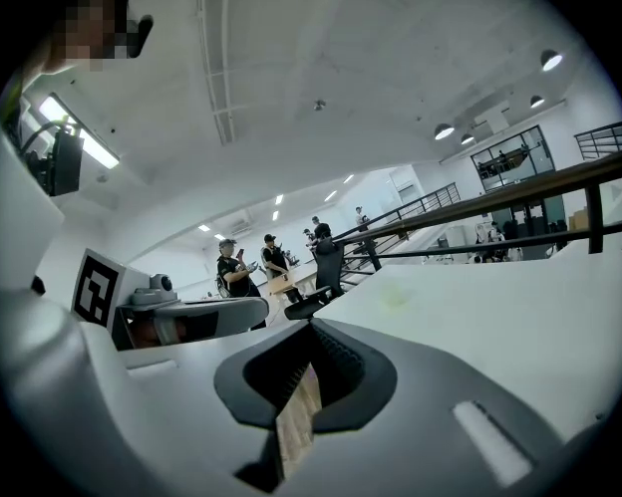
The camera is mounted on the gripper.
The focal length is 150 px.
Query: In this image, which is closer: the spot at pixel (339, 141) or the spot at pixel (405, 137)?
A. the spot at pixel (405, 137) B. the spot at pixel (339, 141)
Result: B.
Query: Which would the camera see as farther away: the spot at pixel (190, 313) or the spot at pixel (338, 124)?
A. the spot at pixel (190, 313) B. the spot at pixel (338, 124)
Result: B.
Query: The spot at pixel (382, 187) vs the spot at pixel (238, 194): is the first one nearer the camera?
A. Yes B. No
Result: B.
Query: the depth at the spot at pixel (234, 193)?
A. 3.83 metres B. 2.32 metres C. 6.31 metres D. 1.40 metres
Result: B.
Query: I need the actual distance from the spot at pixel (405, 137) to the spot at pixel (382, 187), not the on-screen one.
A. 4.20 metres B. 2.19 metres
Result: B.
